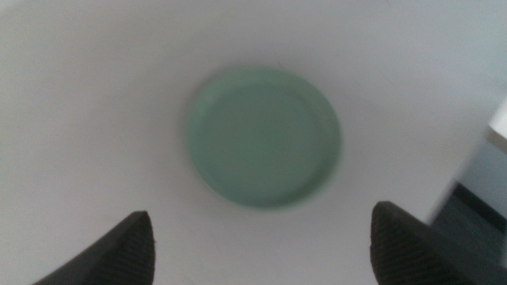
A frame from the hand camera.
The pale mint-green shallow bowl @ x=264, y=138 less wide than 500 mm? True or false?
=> true
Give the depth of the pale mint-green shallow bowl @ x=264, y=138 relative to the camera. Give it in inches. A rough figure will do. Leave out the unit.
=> 18
